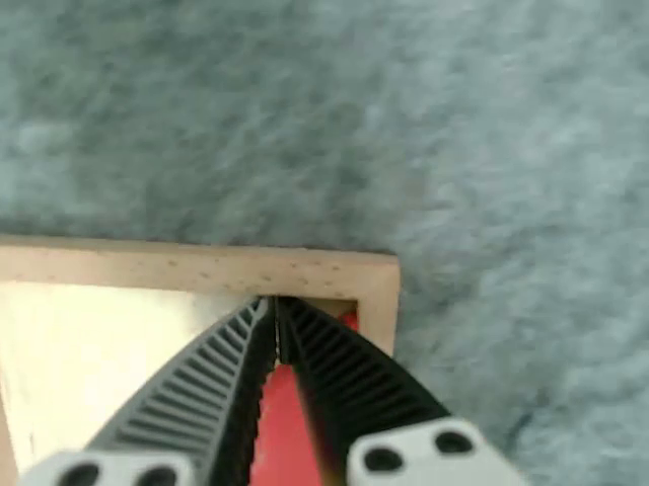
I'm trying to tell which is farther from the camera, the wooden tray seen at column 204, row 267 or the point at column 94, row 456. the wooden tray seen at column 204, row 267
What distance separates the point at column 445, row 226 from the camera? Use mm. 111 millimeters
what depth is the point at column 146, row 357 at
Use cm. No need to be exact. 13 centimeters
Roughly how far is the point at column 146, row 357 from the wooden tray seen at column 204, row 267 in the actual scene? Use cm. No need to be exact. 4 centimeters
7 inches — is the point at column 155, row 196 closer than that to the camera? yes
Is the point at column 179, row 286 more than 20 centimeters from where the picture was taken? no
